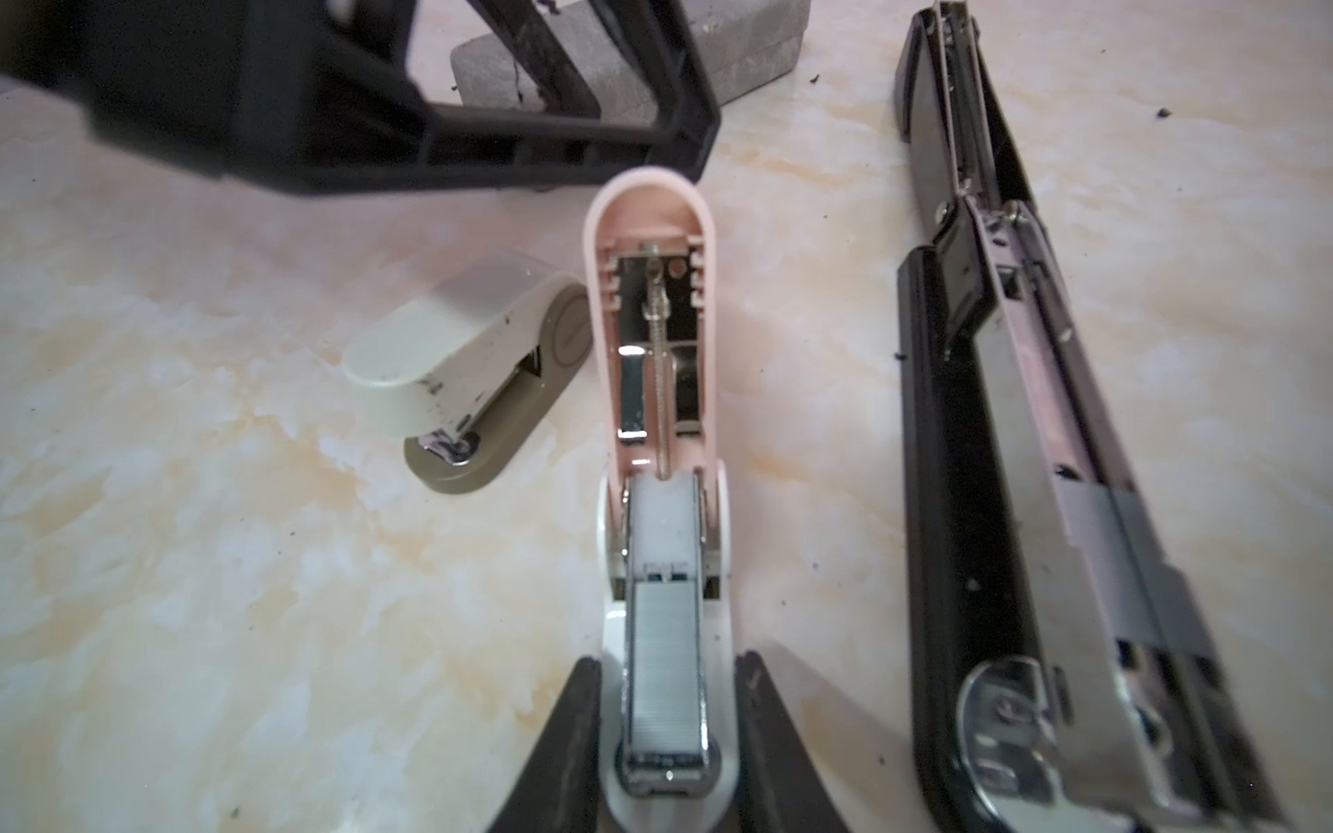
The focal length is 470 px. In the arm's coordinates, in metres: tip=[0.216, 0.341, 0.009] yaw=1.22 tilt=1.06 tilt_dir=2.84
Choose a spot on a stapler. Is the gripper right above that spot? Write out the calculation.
Stapler: pixel (460, 368)
Where the gripper would land: (657, 683)
Offset right in the image: about -0.042 m
Offset up in the image: about 0.057 m
Image right, in the arm's axes = (cos(yaw), sin(yaw)) = (cos(1.22), sin(1.22)) = (0.344, 0.939)
Image up, in the arm's axes = (-sin(yaw), cos(yaw)) = (-0.939, 0.344)
Move = offset right * image right + offset up * image up = -0.042 * (0.344, 0.939) + 0.057 * (-0.939, 0.344) = (-0.068, -0.020) m
Goal = tip + move = (0.216, 0.341) + (-0.068, -0.020) = (0.148, 0.321) m
Distance to move = sqrt((-0.068)^2 + (-0.020)^2) = 0.071 m
Lined up (within 0.02 m)? 0.071 >= 0.02, so no
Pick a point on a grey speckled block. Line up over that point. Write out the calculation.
Grey speckled block: pixel (747, 32)
Where the gripper would land: (657, 683)
Offset right in the image: about 0.041 m
Offset up in the image: about 0.238 m
Image right, in the arm's axes = (cos(yaw), sin(yaw)) = (cos(1.22), sin(1.22)) = (0.344, 0.939)
Image up, in the arm's axes = (-sin(yaw), cos(yaw)) = (-0.939, 0.344)
Move = offset right * image right + offset up * image up = 0.041 * (0.344, 0.939) + 0.238 * (-0.939, 0.344) = (-0.209, 0.120) m
Goal = tip + move = (0.216, 0.341) + (-0.209, 0.120) = (0.007, 0.461) m
Distance to move = sqrt((-0.209)^2 + 0.120^2) = 0.241 m
Already lined up (within 0.02 m)? 0.241 >= 0.02, so no
